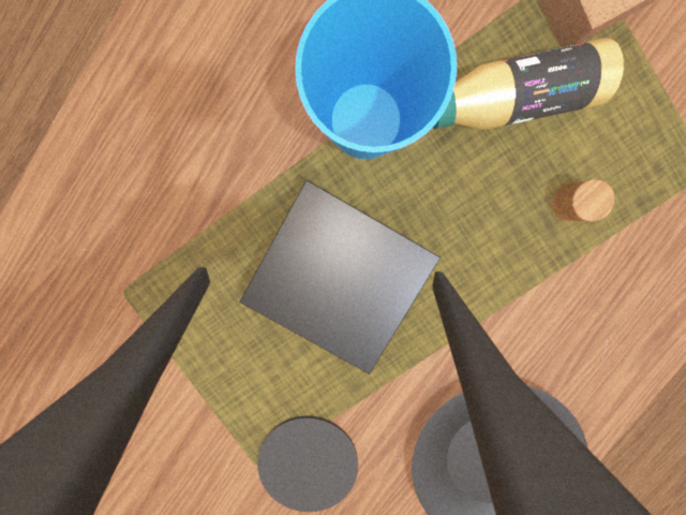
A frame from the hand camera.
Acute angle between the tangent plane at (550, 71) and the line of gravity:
84°
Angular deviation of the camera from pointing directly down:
6°
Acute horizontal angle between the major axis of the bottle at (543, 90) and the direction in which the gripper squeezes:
13°
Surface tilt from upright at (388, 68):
8°
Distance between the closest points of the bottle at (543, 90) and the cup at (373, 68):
1.4 cm
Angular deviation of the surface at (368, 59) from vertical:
8°
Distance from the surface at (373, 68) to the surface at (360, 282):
16.4 cm
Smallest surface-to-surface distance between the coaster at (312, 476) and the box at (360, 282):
6.7 cm
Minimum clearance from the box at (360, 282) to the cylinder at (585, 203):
11.0 cm
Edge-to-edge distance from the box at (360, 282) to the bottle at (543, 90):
8.5 cm
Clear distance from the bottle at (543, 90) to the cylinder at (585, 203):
5.5 cm
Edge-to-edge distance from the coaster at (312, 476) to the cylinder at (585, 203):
27.0 cm
